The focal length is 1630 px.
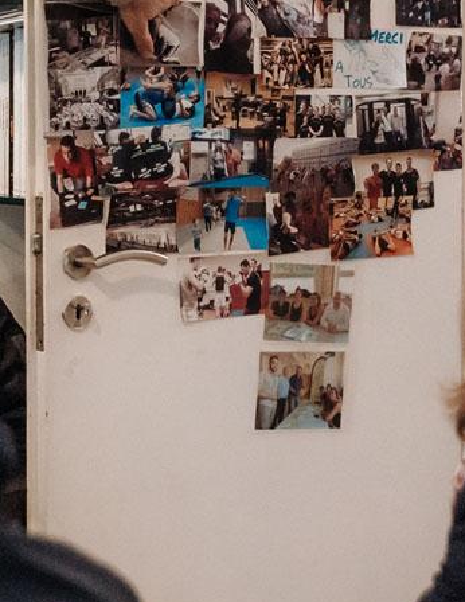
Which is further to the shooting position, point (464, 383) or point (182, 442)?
point (182, 442)

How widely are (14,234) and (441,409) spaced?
831 millimetres

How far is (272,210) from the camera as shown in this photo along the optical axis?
8.69 feet

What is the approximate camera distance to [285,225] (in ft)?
8.74

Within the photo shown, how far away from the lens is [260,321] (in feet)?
8.73

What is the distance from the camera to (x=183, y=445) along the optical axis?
2625mm

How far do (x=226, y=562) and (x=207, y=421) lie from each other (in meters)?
0.24

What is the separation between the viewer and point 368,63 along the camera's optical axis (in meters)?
2.71

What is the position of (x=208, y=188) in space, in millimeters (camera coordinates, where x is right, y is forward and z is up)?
(-37, 2588, 179)

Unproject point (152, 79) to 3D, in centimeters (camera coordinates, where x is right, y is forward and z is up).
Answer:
(-12, 253, 35)

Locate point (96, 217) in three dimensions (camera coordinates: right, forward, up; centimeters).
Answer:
(-21, 250, 13)

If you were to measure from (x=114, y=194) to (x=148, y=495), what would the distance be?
1.59 ft

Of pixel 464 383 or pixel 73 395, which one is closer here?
pixel 464 383

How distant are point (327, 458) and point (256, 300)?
31 cm

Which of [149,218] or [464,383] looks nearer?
[464,383]

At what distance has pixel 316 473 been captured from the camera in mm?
2748

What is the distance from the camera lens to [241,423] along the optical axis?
8.76ft

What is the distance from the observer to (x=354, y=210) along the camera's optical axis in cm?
272

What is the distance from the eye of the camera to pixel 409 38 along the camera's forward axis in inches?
109

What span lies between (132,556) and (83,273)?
1.53 ft
